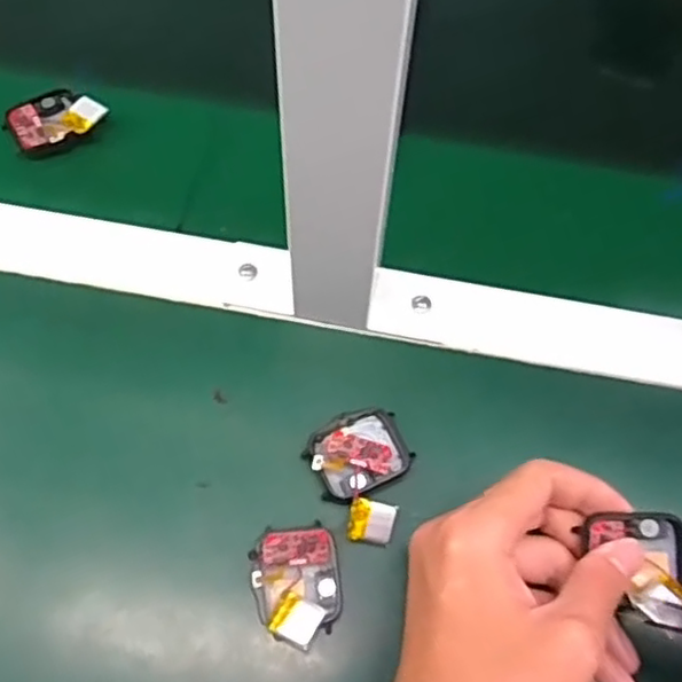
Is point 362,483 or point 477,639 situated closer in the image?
point 477,639

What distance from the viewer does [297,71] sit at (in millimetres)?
253

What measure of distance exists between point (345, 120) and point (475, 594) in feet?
0.574

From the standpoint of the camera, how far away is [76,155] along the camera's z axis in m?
0.451

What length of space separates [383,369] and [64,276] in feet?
0.584

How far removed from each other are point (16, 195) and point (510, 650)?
14.01 inches

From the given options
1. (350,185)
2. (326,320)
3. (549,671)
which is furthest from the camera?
(326,320)

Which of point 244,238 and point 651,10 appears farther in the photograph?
point 651,10

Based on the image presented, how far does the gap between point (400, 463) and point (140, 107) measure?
0.877 feet

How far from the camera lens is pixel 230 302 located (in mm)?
409

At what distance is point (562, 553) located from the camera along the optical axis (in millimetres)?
330

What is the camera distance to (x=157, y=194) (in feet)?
1.437

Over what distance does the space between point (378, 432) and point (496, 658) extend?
130 millimetres

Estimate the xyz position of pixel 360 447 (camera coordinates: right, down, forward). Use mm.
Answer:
(9, 50, 361)

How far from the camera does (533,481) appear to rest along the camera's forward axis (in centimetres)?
31.0

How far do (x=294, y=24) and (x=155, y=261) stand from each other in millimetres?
205

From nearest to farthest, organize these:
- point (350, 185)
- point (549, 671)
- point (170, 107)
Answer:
1. point (549, 671)
2. point (350, 185)
3. point (170, 107)

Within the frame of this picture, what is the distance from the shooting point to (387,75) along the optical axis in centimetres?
24.5

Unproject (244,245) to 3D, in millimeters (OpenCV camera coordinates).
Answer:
(-53, -52, 420)

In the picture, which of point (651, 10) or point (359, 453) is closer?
point (359, 453)

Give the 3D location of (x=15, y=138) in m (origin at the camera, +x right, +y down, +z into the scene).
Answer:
(-0.190, -0.118, 0.450)

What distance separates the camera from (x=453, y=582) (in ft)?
0.915

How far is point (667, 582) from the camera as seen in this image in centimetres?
31.4
